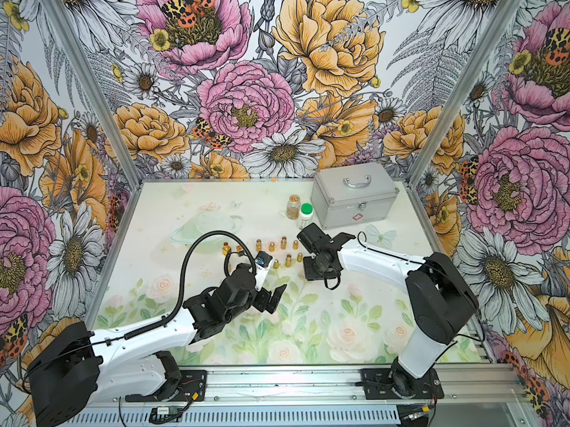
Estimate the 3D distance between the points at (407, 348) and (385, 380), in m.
0.20
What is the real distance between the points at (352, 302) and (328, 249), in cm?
33.0
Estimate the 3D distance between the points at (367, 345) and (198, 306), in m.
0.52
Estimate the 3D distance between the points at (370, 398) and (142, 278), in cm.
74.5
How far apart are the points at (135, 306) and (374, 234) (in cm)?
84.8
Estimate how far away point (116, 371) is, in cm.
53.2
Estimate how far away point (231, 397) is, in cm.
74.3
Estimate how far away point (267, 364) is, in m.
0.79
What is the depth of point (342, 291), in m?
0.93
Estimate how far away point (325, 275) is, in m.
0.79
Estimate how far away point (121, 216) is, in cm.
116.8
